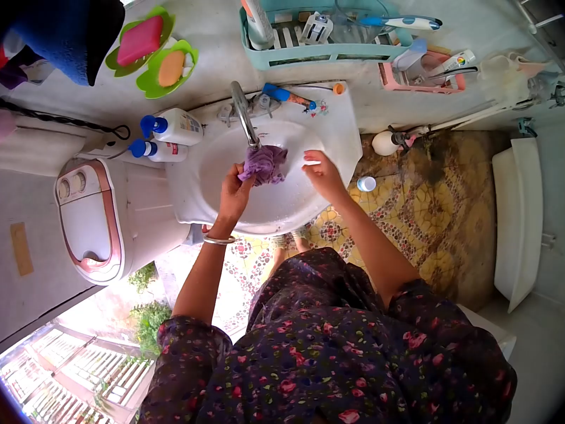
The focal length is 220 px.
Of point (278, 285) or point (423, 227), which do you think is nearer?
point (278, 285)

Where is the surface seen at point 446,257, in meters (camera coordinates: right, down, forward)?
(1.394, 0.392, 1.436)

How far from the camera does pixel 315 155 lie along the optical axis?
47.9 centimetres

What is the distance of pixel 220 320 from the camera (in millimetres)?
1485

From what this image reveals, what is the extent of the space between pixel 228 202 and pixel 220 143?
10.63 inches

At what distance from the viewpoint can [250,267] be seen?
1.432 meters

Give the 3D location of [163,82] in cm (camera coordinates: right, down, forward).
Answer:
(-19.7, -21.0, 27.0)

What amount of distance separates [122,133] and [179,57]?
40.8 centimetres

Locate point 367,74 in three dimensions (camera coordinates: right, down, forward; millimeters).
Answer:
(249, -411, 517)

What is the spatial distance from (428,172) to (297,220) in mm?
1355

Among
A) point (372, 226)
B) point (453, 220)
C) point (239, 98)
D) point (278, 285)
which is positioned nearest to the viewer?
point (239, 98)

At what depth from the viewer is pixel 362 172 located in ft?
4.486

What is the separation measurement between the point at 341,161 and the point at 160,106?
55.4 cm

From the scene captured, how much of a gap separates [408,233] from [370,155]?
2.131ft

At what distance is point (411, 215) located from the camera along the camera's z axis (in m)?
1.411

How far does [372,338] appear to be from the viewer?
22.9cm

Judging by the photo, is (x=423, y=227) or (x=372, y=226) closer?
(x=372, y=226)

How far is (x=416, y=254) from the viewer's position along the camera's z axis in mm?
1439

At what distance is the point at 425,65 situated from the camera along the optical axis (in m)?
0.380

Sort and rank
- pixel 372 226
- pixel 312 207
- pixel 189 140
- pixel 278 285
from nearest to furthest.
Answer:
pixel 372 226 < pixel 189 140 < pixel 312 207 < pixel 278 285

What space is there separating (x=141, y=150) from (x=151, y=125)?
78 millimetres

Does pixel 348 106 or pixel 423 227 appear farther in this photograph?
pixel 423 227

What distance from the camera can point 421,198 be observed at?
4.627ft
